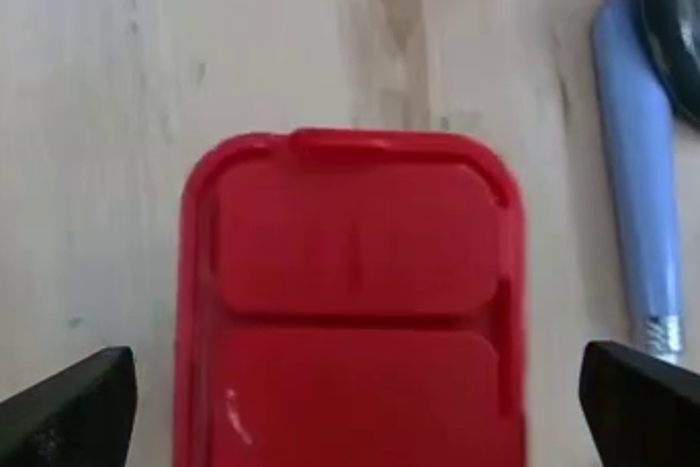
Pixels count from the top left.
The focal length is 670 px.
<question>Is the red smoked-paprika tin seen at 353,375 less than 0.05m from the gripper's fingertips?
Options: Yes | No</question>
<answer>Yes</answer>
